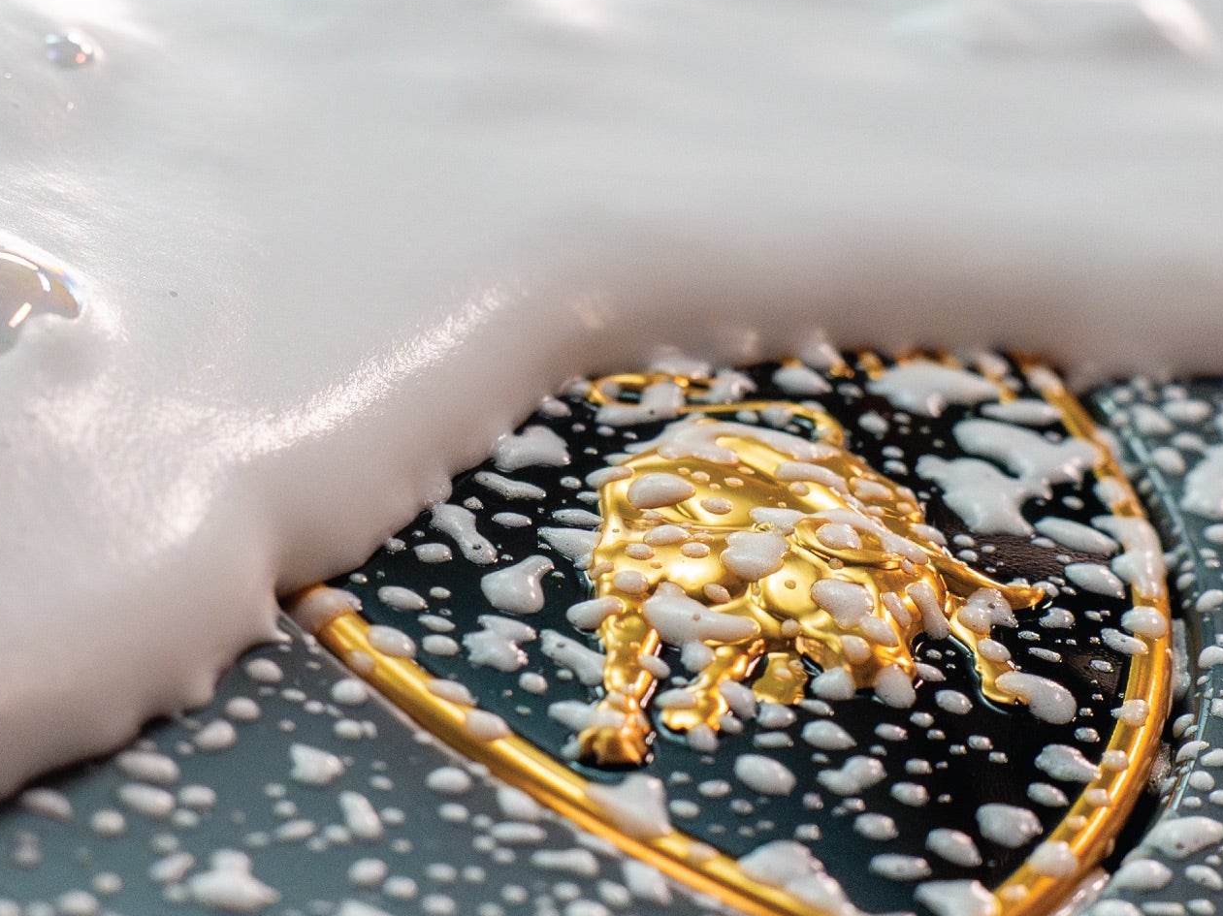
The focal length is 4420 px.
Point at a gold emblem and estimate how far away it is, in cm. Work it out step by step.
Position in the image: (783, 635)
Opposite edges: (294, 600), (1167, 687)
Size in pixels = √((1167 − 294)² + (687 − 600)²) = 877 px
Actual size ≈ 6.3 cm
Distance from the camera = focal length × actual size ÷ size in pixels = 4420 × 6.3 ÷ 877 = 31.8 cm
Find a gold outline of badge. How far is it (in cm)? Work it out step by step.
Position in the image: (762, 894)
Opposite edges: (326, 649), (1155, 745)
Size in pixels = √((1155 − 326)² + (745 − 649)²) = 835 px
Actual size ≈ 5.7 cm
Distance from the camera = focal length × actual size ÷ size in pixels = 4420 × 5.7 ÷ 835 = 30.2 cm
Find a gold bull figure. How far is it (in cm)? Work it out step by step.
Position in the image: (768, 577)
Opposite edges: (594, 583), (1042, 588)
Size in pixels = √((1042 − 594)² + (588 − 583)²) = 448 px
Actual size ≈ 3.2 cm
Distance from the camera = focal length × actual size ÷ size in pixels = 4420 × 3.2 ÷ 448 = 31.6 cm
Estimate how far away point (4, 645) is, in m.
0.299
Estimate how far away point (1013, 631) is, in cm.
31.9
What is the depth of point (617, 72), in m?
0.355
